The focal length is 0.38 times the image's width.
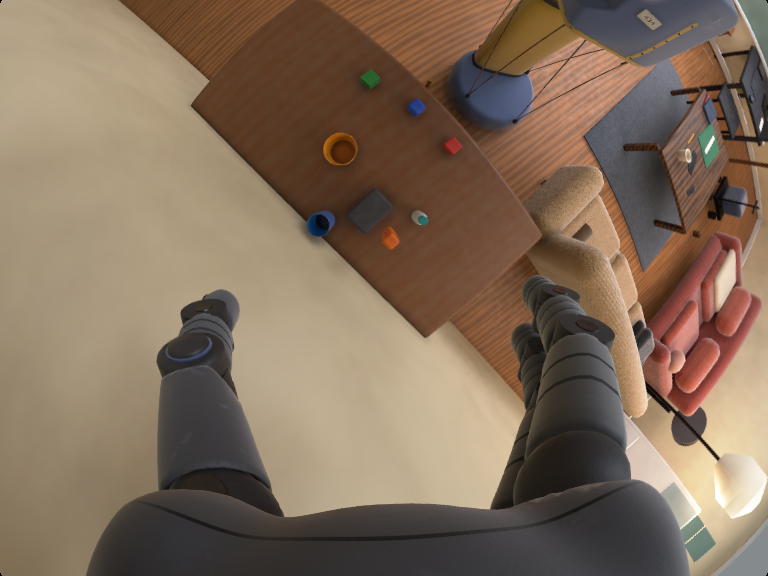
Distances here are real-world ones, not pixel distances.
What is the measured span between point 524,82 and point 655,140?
161.3 centimetres

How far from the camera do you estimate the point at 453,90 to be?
4.593ft

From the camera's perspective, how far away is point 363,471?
32.2cm

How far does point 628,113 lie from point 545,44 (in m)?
1.497

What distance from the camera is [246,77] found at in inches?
28.74

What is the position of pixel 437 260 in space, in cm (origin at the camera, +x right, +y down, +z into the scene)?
(18.5, -9.5, 98.3)

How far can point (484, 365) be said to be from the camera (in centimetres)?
191.2

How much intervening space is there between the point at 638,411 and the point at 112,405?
230.5 cm

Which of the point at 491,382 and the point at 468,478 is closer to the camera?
the point at 468,478

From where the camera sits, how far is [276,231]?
66.3cm

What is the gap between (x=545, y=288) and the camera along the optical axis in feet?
0.407

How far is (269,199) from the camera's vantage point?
78.1 cm

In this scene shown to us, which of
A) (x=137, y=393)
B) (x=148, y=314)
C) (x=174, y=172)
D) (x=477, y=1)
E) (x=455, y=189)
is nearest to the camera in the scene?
(x=137, y=393)

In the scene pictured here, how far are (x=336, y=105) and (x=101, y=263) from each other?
0.830m

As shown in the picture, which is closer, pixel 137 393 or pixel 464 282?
pixel 137 393

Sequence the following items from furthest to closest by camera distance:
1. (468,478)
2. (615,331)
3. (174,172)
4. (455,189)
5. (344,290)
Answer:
(615,331)
(455,189)
(344,290)
(468,478)
(174,172)

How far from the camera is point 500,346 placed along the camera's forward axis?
2151 mm

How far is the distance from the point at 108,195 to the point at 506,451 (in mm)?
1242

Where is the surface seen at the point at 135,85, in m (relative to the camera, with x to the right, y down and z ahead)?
(-0.724, -0.590, 0.461)

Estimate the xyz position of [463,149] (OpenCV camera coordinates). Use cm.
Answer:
(26.3, -45.8, 85.3)

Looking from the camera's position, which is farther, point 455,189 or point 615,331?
point 615,331

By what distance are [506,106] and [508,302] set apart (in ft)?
4.488

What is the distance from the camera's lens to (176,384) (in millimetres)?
65
